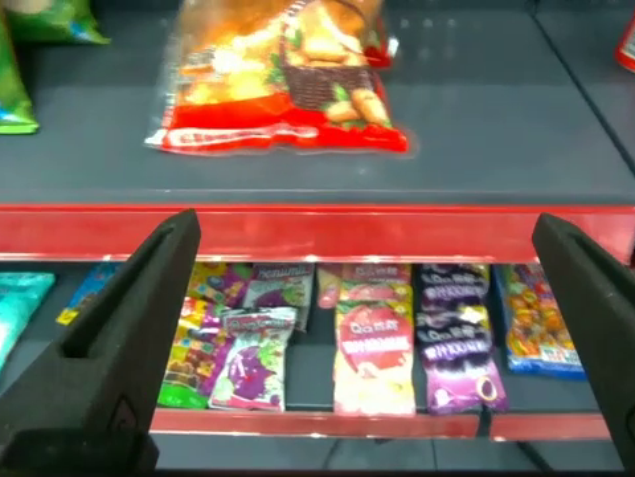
Relative to the camera, the surface at 152,153 sits at a depth of thirty-two centimetres.
The nearer to the camera, of the surface at 463,194 and the surface at 528,114, is the surface at 463,194.
Measured in 3D, the distance from the surface at 389,309 to the surface at 463,194 is thirty-nine centimetres.
From the viewpoint of this photo, the surface at 270,233 is twenty-eight centimetres away.
From the lens, the surface at 144,53 is about forty-two centimetres away.
The surface at 389,309 sits sixty-four centimetres from the camera.
The estimated distance from the surface at 152,153 to the surface at 270,233 is eleven centimetres.
The z-distance from the camera to the surface at 176,61 is thirty-two centimetres.
